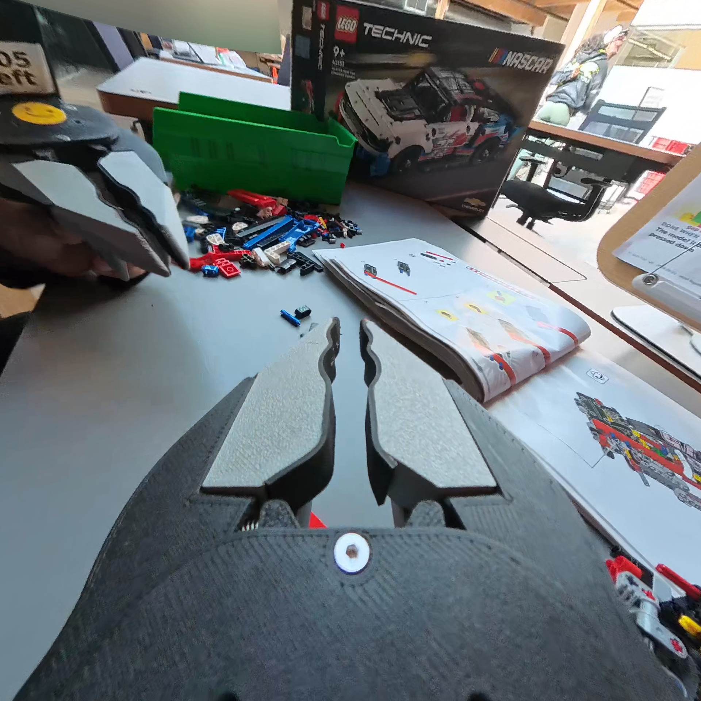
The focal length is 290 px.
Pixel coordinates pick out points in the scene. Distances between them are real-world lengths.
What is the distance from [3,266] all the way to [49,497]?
21.1 centimetres

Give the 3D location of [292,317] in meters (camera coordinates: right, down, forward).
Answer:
(-0.054, -0.031, 0.277)

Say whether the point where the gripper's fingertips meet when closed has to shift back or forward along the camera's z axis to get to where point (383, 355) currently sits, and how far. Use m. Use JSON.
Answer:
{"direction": "back", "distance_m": 0.046}

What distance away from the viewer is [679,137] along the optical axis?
14.051 ft

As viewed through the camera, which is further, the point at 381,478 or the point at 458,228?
the point at 458,228

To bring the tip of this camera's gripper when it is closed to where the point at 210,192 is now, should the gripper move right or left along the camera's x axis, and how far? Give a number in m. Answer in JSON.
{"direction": "left", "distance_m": 0.217}

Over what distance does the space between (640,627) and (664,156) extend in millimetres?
1823

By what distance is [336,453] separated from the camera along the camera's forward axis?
192 mm

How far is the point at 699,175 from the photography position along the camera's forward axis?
0.303m

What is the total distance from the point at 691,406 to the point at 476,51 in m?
0.595

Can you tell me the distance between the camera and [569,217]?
2.039 m

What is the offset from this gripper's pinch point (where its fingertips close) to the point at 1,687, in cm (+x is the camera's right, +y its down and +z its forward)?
(-12.6, 13.6, -4.7)

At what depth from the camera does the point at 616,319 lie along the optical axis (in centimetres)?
39.3

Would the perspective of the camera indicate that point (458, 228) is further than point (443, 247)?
Yes

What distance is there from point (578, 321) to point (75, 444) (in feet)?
1.438

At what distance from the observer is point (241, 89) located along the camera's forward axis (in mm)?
1025

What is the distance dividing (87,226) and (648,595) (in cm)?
34.3

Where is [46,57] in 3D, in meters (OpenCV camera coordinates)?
(-0.188, -0.181, 0.182)

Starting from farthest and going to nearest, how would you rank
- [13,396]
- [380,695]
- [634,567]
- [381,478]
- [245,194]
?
1. [245,194]
2. [13,396]
3. [634,567]
4. [381,478]
5. [380,695]

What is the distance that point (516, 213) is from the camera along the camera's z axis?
108.77 inches

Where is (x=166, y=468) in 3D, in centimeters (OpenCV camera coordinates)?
(-4.2, 2.7, 6.7)

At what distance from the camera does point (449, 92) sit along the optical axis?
0.525m

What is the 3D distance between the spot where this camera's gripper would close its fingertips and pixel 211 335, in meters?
0.152

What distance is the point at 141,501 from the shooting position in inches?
2.39

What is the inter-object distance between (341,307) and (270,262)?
0.105m

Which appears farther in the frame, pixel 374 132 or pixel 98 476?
pixel 374 132

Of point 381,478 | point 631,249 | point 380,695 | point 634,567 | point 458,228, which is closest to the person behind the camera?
point 380,695
